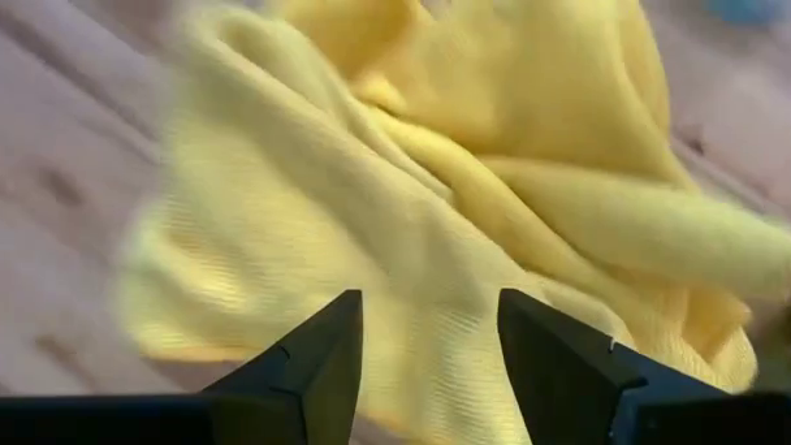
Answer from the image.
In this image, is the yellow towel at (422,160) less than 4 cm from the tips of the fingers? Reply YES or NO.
NO.

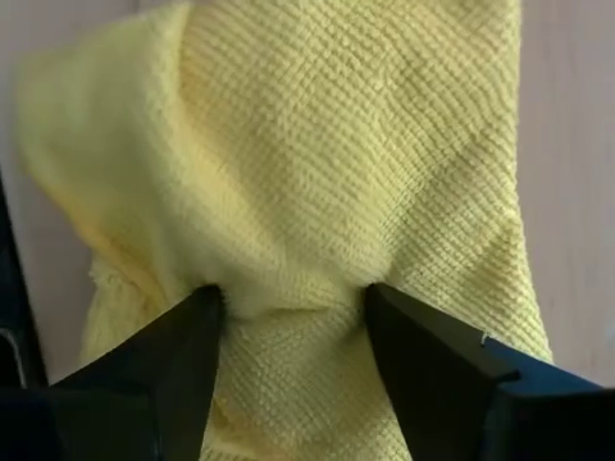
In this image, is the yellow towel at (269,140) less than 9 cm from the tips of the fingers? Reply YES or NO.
YES.

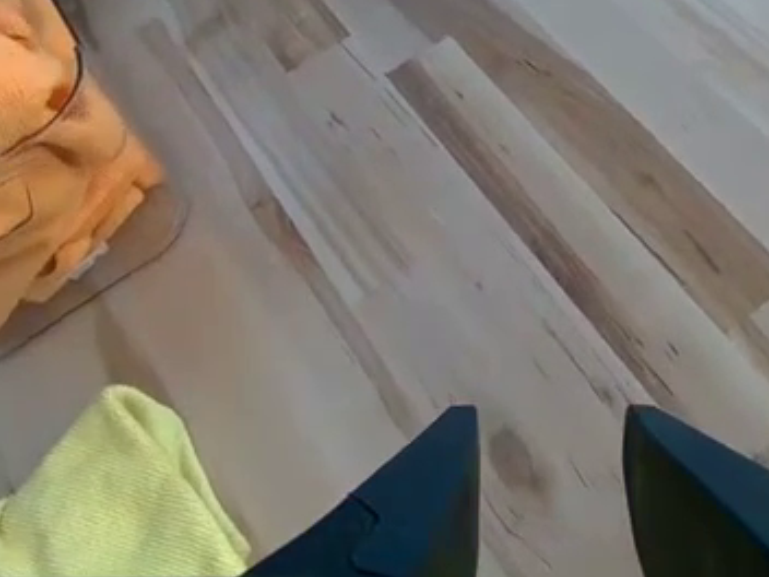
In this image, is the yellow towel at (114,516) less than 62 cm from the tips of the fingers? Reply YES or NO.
YES.

